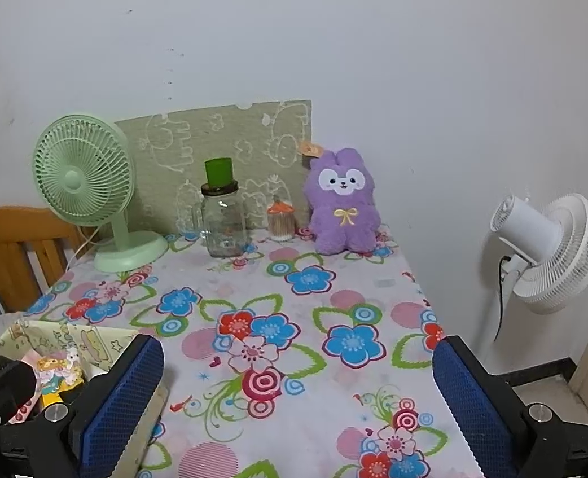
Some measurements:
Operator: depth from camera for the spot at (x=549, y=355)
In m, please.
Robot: 1.007m
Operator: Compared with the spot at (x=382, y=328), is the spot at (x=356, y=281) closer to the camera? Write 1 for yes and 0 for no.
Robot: 0
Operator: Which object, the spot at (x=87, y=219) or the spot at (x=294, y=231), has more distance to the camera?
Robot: the spot at (x=294, y=231)
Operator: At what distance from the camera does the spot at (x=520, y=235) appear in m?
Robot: 0.617m
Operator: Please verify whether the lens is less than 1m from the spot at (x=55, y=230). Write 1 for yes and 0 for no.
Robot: 1
